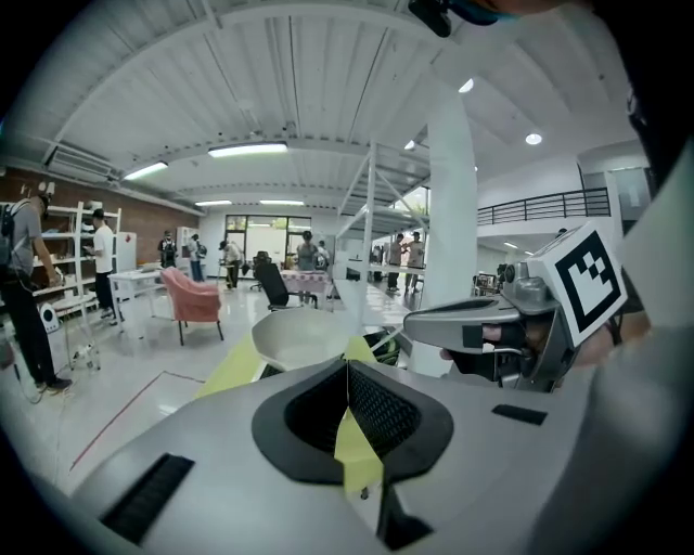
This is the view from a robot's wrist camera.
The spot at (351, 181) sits 3.49 metres from the camera.
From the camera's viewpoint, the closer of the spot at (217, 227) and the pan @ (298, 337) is the pan @ (298, 337).
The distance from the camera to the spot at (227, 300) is 3.11 metres.
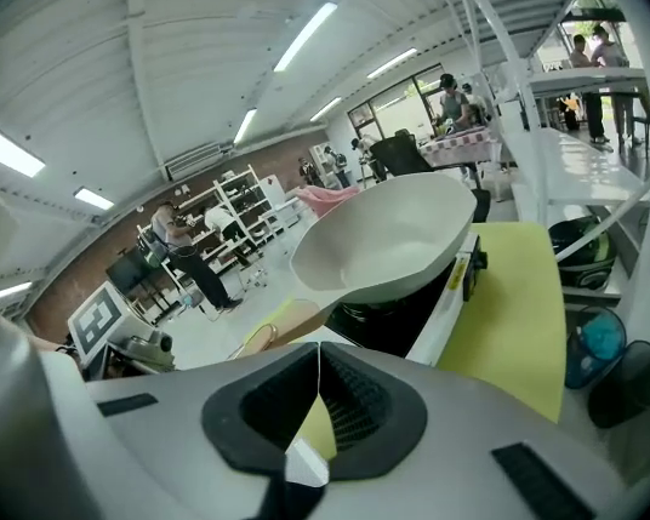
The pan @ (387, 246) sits 0.38 metres from the camera.
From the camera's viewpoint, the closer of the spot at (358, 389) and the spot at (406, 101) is the spot at (358, 389).
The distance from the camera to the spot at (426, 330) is 0.21 metres.
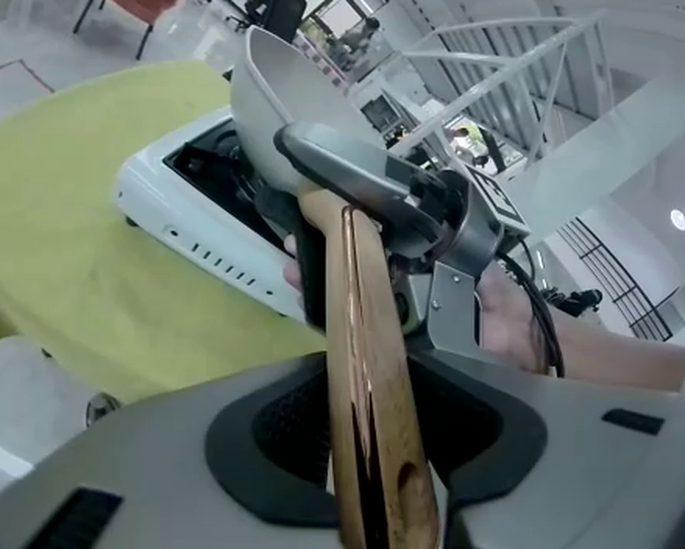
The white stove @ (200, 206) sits 0.20 metres from the camera.
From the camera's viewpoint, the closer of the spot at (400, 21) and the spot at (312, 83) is the spot at (312, 83).
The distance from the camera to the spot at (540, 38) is 0.58 metres.
